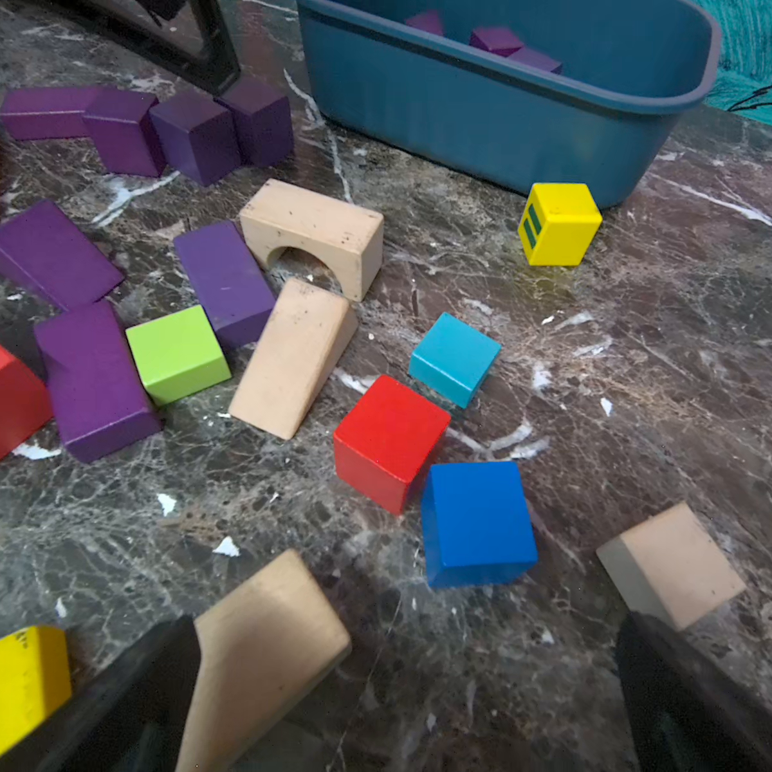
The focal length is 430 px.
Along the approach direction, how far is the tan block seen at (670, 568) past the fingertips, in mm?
39 millimetres

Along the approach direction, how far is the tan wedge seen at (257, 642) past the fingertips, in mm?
10 millimetres

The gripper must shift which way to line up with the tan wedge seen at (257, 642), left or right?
Left

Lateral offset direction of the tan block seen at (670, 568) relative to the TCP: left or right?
Right

